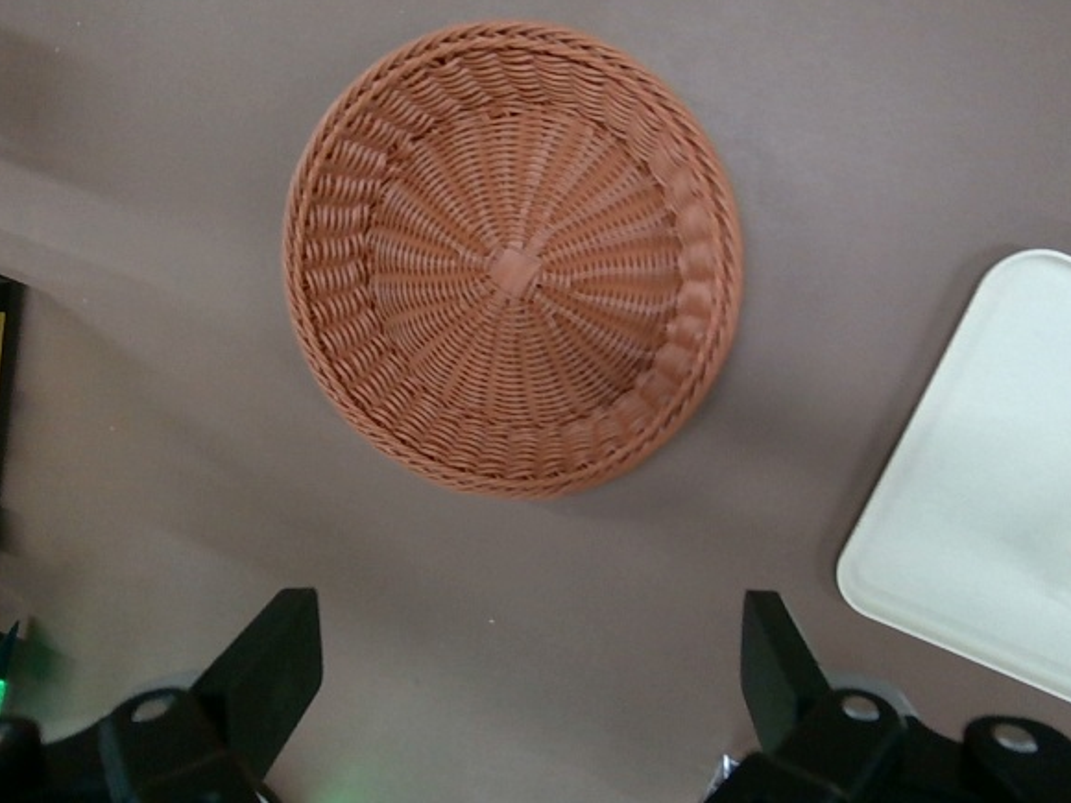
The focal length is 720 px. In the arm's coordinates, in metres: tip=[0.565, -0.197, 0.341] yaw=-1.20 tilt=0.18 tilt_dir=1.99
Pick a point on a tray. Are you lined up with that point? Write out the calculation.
Tray: pixel (1034, 456)
Going straight down, the gripper lands at: (657, 366)
Offset right in the picture: about 0.240 m
Offset up in the picture: about -0.058 m
Picture right, in the arm's axes = (cos(yaw), sin(yaw)) = (cos(-1.20), sin(-1.20)) = (0.362, -0.932)
Picture up, in the arm's axes = (-sin(yaw), cos(yaw)) = (0.932, 0.362)
Move = offset right * picture right + offset up * picture up = 0.240 * (0.362, -0.932) + (-0.058) * (0.932, 0.362) = (0.033, -0.245) m
New position = tip + move = (0.565, -0.197) + (0.033, -0.245) = (0.598, -0.442) m
Distance to move = sqrt(0.033^2 + (-0.245)^2) = 0.247 m
Lined up (within 0.02 m)? 0.247 >= 0.02, so no
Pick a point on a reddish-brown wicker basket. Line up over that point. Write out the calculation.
Reddish-brown wicker basket: pixel (514, 239)
Going straight down, the gripper lands at: (657, 366)
Offset right in the picture: about -0.096 m
Offset up in the picture: about 0.082 m
Picture right, in the arm's axes = (cos(yaw), sin(yaw)) = (cos(-1.20), sin(-1.20)) = (0.362, -0.932)
Picture up, in the arm's axes = (-sin(yaw), cos(yaw)) = (0.932, 0.362)
Move = offset right * picture right + offset up * picture up = -0.096 * (0.362, -0.932) + 0.082 * (0.932, 0.362) = (0.042, 0.119) m
New position = tip + move = (0.565, -0.197) + (0.042, 0.119) = (0.607, -0.078) m
Distance to move = sqrt(0.042^2 + 0.119^2) = 0.126 m
Lined up already (within 0.02 m)? 0.126 >= 0.02, so no
